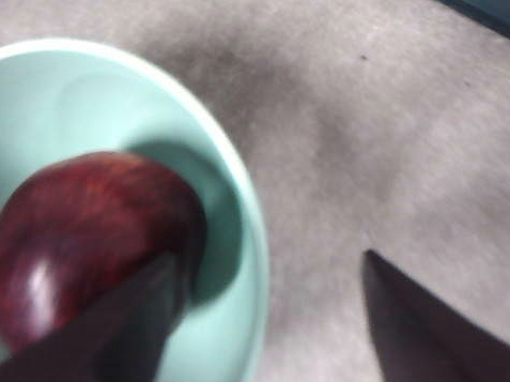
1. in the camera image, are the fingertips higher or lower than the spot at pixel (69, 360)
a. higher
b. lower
a.
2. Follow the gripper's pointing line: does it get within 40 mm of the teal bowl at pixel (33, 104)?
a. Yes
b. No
b.
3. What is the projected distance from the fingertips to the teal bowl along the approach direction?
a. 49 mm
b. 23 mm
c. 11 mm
a.
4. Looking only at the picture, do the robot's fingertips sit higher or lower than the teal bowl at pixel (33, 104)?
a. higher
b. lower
b.
